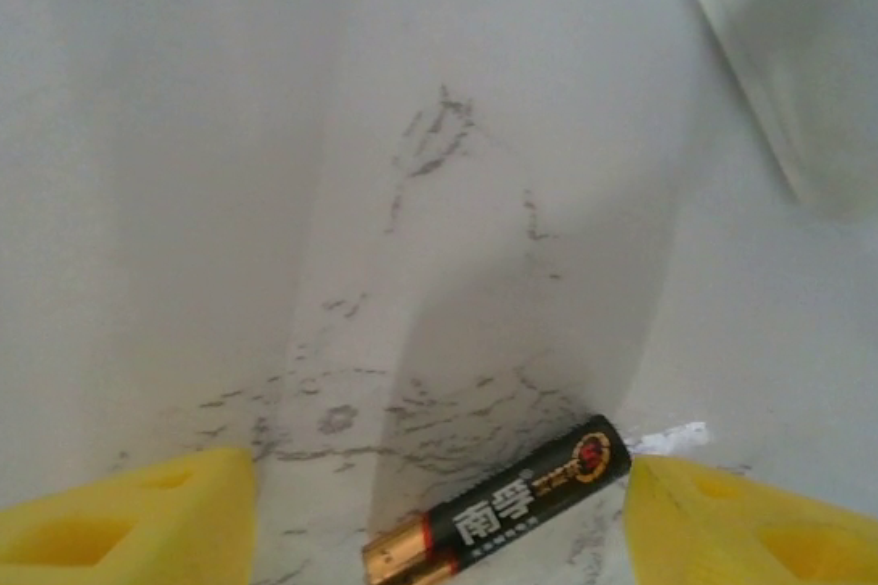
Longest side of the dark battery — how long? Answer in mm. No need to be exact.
44 mm.
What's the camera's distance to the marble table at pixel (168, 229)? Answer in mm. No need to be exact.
85 mm.
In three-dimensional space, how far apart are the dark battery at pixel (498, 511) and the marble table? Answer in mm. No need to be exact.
62 mm.
